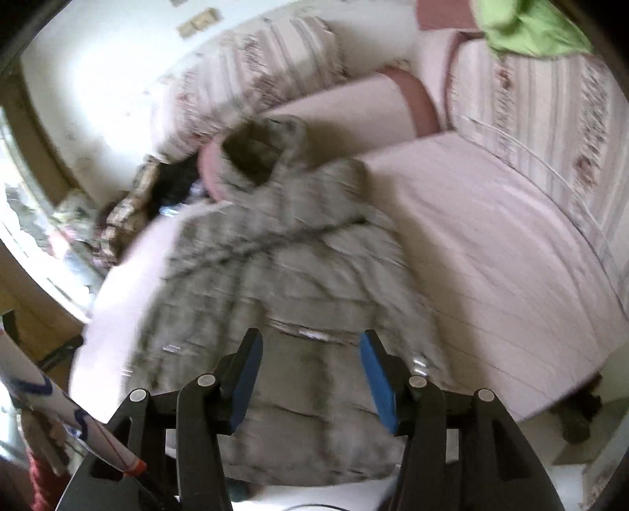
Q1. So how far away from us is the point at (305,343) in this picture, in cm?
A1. 28.5 centimeters.

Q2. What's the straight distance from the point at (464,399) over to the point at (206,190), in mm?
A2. 940 millimeters.

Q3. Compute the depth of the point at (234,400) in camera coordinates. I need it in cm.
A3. 7.0 centimeters.

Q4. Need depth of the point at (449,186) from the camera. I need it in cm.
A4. 42.1 centimeters.

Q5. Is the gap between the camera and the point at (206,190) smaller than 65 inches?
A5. Yes.

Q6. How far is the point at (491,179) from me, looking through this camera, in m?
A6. 0.388 meters.

